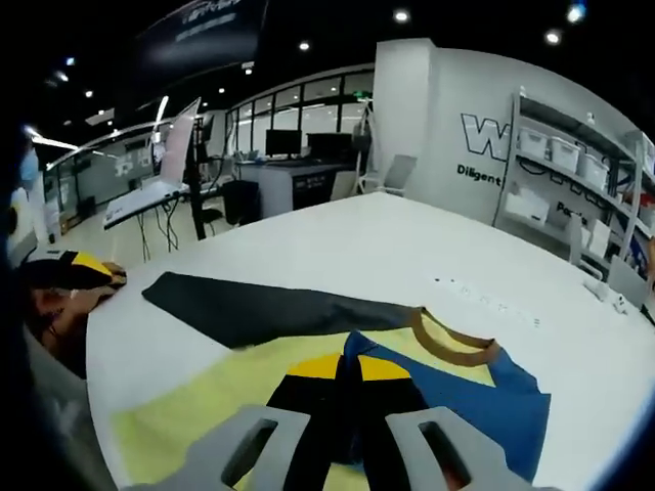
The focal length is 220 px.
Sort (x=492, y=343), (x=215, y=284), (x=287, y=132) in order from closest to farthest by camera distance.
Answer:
(x=492, y=343), (x=215, y=284), (x=287, y=132)

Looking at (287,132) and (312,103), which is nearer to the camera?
(287,132)

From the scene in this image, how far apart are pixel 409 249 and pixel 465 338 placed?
0.276 meters

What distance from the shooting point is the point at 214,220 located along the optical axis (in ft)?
8.734

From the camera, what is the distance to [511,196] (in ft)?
4.498

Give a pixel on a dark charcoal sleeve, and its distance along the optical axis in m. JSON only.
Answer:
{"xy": [256, 307], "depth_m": 0.286}

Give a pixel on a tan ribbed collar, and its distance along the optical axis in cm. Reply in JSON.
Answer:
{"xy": [450, 343], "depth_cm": 23.7}

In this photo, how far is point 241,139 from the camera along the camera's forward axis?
525.0 centimetres

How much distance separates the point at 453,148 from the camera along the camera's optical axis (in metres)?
1.992

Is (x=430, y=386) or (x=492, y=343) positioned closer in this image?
(x=430, y=386)

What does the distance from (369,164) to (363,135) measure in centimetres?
35.5

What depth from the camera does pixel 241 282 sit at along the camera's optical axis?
331 mm

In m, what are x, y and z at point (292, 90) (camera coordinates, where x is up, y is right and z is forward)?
(3.570, -1.008, 3.586)

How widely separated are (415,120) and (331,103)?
6.679 feet

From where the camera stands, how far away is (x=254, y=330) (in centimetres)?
24.7

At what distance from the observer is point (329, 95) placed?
314.7 centimetres

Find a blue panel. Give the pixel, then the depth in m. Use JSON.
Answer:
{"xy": [480, 398], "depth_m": 0.167}

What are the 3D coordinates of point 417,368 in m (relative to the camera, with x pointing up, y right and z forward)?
(-0.128, 0.089, 0.213)

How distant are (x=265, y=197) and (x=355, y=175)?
1.106 metres

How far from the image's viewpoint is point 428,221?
0.694 meters
